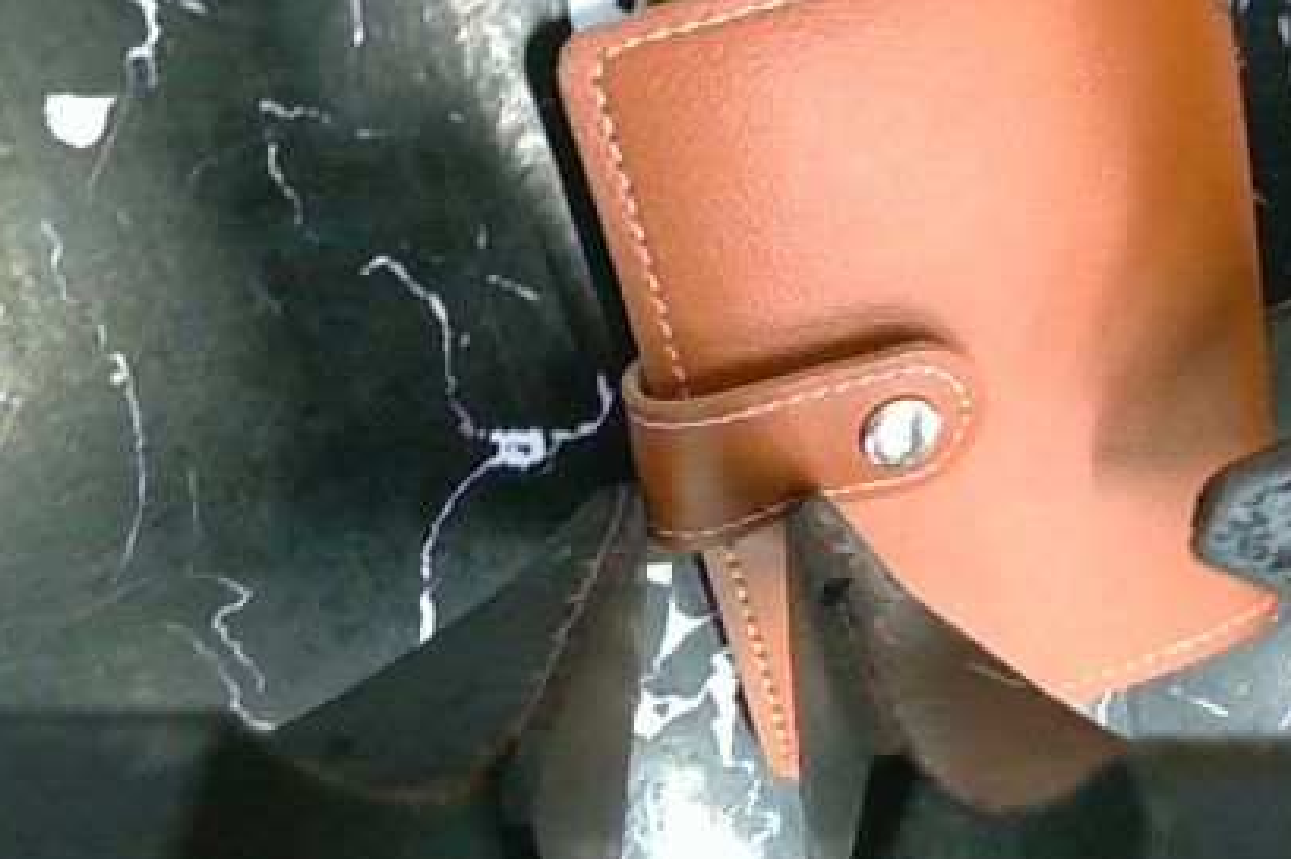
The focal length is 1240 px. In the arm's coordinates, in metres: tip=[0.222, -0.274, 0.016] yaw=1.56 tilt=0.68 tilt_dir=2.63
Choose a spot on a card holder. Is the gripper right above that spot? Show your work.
Card holder: pixel (916, 159)
Where the gripper would land: (711, 521)
Error right in the image ≈ 0.020 m
Error up in the image ≈ 0.044 m
Image right, in the arm's axes = (cos(yaw), sin(yaw)) = (cos(1.56), sin(1.56)) = (0.011, 1.000)
Image up, in the arm's axes = (-sin(yaw), cos(yaw)) = (-1.000, 0.011)
Move = error right × image right + error up × image up = 0.020 × (0.011, 1.000) + 0.044 × (-1.000, 0.011) = (-0.044, 0.020) m
Target = tip + move = (0.222, -0.274) + (-0.044, 0.020) = (0.178, -0.254) m
Distance to move = √((-0.044)² + 0.020²) = 0.048 m
Lined up (within 0.02 m)? 0.048 ≥ 0.02, so no
